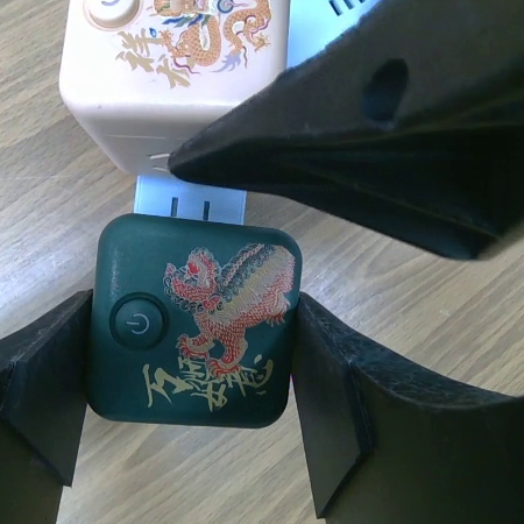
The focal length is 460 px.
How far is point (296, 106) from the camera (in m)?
0.077
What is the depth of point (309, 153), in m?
0.084
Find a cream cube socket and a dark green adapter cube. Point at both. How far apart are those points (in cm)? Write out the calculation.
Cream cube socket: at (170, 45), depth ≈ 11.1 cm
Dark green adapter cube: at (197, 297), depth ≈ 12.1 cm
Offset in the image plane ≈ 6.3 cm
Depth offset = 12.1 − 11.1 = 1.0 cm
Total distance = √(offset in the image plane² + depth offset²) = √(6.3² + 1.0²) = 6.4 cm
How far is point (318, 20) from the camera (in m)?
0.195
